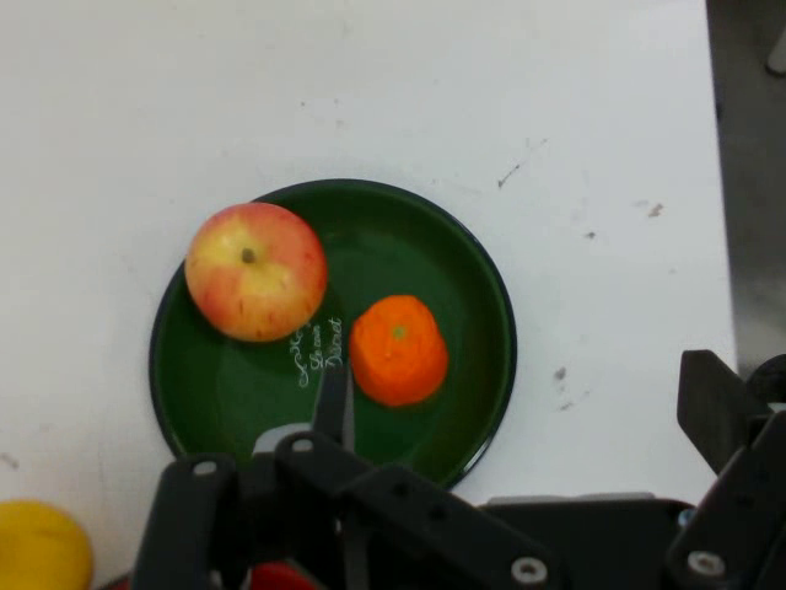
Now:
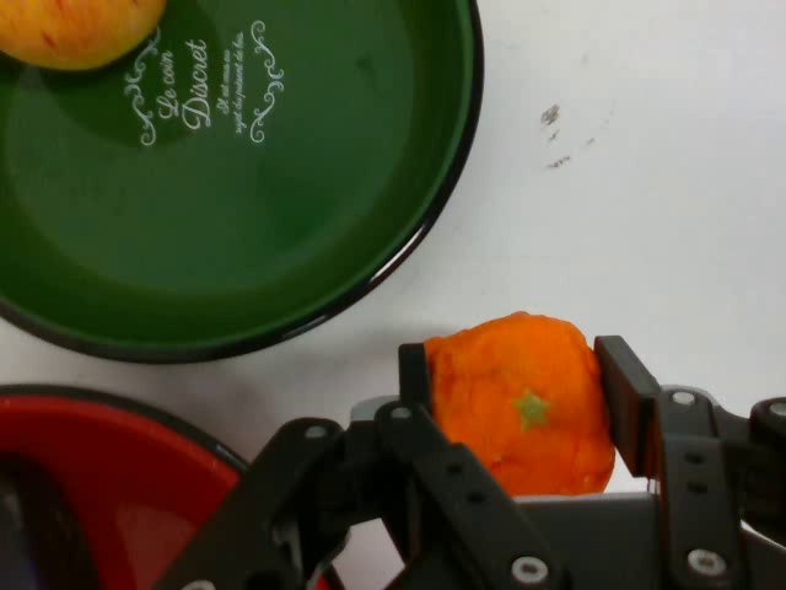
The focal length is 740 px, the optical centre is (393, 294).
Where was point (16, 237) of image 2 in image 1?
[223, 447]
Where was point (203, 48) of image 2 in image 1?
[339, 324]
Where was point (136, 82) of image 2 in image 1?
[297, 345]
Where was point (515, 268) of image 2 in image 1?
[538, 477]
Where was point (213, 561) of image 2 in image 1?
on the gripper
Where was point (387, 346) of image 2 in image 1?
hidden
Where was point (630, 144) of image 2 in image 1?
[612, 396]
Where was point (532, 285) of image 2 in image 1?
[549, 489]
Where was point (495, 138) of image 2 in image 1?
[525, 388]
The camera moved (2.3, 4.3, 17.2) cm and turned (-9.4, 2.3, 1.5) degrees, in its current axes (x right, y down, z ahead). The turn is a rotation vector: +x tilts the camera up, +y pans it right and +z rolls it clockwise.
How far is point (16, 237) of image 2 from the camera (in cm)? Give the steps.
Match in image 1: (223, 447)
Lens distortion: small
Corrected for the turn = (223, 447) rotated by (9.4, -2.3, -1.5) degrees = (198, 329)
Shift in x = 198 - 16 = 182 px
Pixels from centre = 198 - 393 = -195 px
Depth = (focal length × move right - pixels from centre × move ahead) / shift = (740 × 2.3 - (-195) × 17.2) / 182 = (1702 - (-3354)) / 182 = 5056 / 182 = 27.8 cm
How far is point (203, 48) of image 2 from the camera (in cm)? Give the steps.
Match in image 1: (339, 324)
Lens distortion: small
Corrected for the turn = (339, 324) rotated by (9.4, -2.3, -1.5) degrees = (308, 204)
Shift in y = 204 - 48 = 156 px
Pixels from centre = 204 - 294 = -90 px
Depth = (focal length × move down - pixels from centre × move ahead) / shift = (740 × 4.3 - (-90) × 17.2) / 156 = (3182 - (-1548)) / 156 = 4730 / 156 = 30.3 cm
